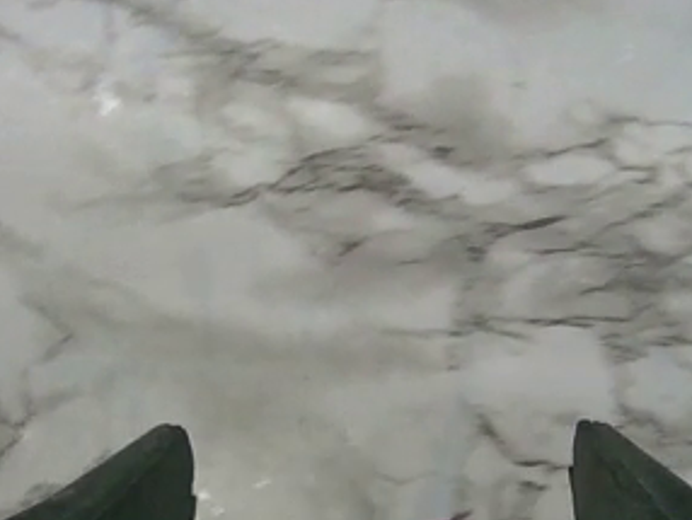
Estimate how far from the lens the spot at (x=134, y=298) is. Round it. Reply in plain English.
Estimated at 27 cm.
At what distance from the camera does the spot at (x=187, y=49) appear? Round it. Reply in plain English.
About 27 cm from the camera.
From the camera, how far is the spot at (x=245, y=56)? Round it. Reply in plain English.
I'd say 26 cm.
From where this photo was taken, how far away is the spot at (x=509, y=71)? Round it. Reply in plain English.
It's roughly 26 cm from the lens.
Would the spot at (x=359, y=366) be more than 50 cm from the camera in this shot?
No.
So how far away from us is the spot at (x=221, y=315) in this picture? Round it. Reply in plain English.
27 cm from the camera.
